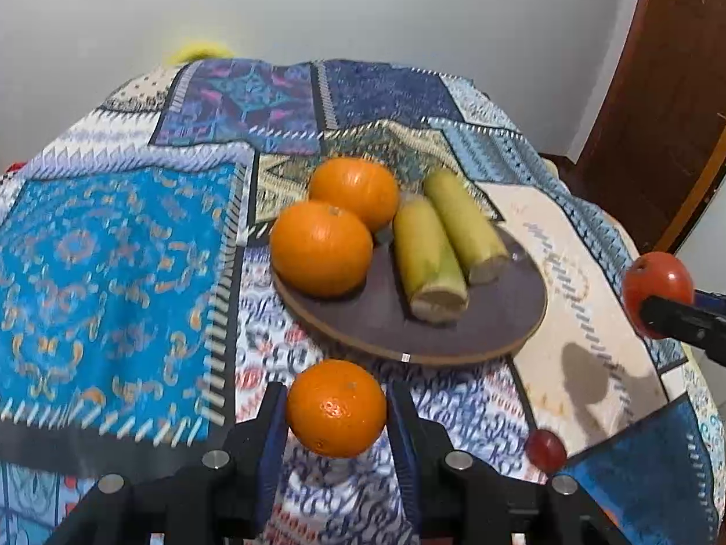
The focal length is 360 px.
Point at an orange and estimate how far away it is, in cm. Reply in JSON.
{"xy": [337, 408], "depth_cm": 10.3}
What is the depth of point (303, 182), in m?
0.33
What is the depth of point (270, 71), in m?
0.46
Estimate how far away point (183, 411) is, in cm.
16.9
